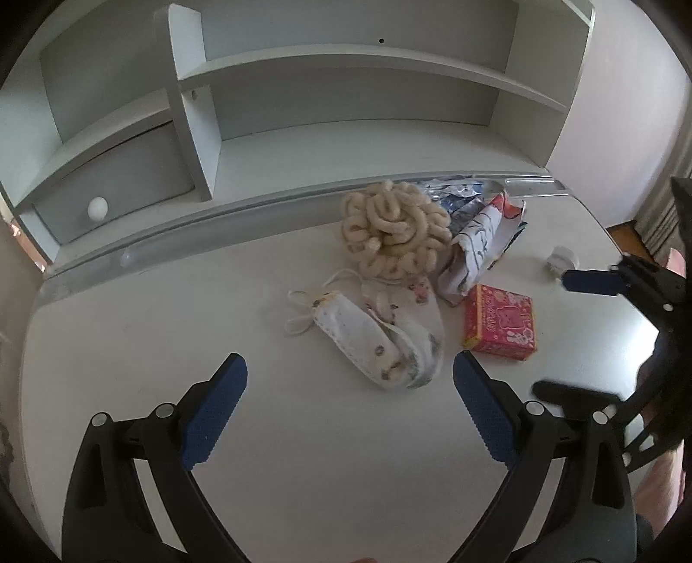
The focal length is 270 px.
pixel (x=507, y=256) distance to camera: 21 cm
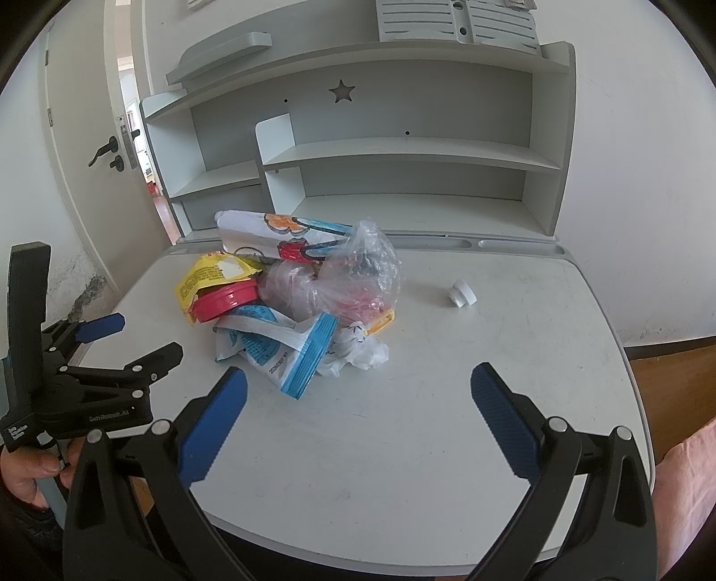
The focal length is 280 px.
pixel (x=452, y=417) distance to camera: 20 cm
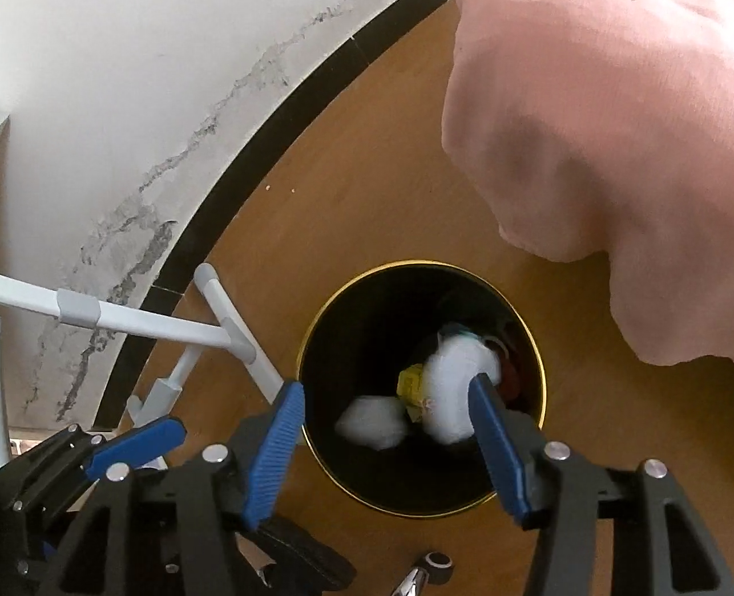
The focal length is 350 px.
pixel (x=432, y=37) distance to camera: 70 cm
